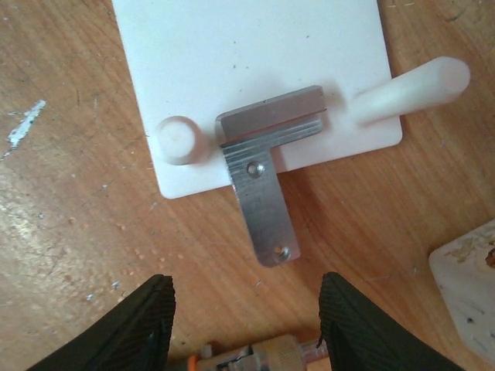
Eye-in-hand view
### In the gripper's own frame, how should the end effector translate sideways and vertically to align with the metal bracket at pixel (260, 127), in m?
Right 0.004 m and up 0.039 m.

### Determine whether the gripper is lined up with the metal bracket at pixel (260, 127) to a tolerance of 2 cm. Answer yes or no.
No.

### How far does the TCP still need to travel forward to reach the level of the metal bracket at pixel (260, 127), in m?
0.047 m.

